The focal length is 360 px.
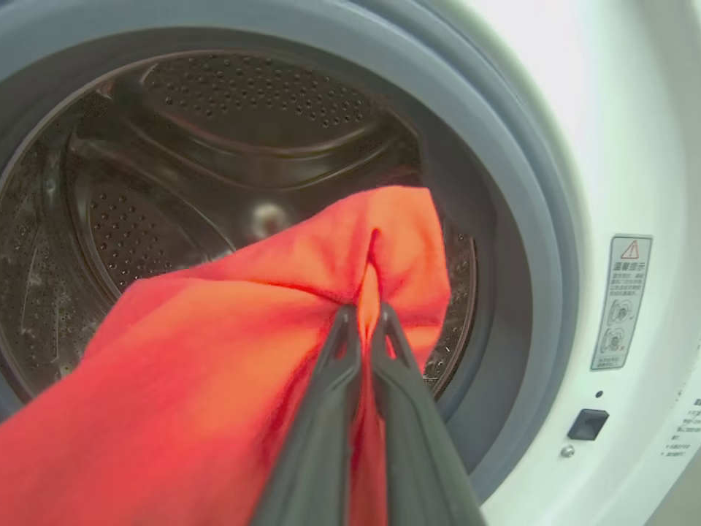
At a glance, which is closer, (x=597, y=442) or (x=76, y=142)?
(x=597, y=442)

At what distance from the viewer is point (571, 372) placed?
7.89 inches

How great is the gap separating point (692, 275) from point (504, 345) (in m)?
0.107

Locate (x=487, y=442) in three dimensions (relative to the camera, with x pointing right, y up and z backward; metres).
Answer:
(0.085, -0.112, -0.211)

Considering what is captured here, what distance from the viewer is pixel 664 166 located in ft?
0.538

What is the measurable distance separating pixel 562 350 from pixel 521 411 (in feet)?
0.143

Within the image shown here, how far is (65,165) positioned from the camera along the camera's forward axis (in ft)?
1.436

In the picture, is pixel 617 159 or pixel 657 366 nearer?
pixel 617 159

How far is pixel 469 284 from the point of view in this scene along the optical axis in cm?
25.9

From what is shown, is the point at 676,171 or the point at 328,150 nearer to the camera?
the point at 676,171

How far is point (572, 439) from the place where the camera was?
21.7 centimetres

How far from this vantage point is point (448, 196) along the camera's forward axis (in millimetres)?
214

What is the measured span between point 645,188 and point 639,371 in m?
0.116

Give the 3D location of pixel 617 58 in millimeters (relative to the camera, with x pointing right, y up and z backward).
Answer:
(109, 84, -142)

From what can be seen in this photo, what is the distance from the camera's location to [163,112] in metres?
0.429

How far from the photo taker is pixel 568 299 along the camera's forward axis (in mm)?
180

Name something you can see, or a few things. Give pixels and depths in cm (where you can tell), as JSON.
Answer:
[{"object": "red clothes", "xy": [225, 364]}, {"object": "steel drum", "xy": [189, 145], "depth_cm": 44.9}]
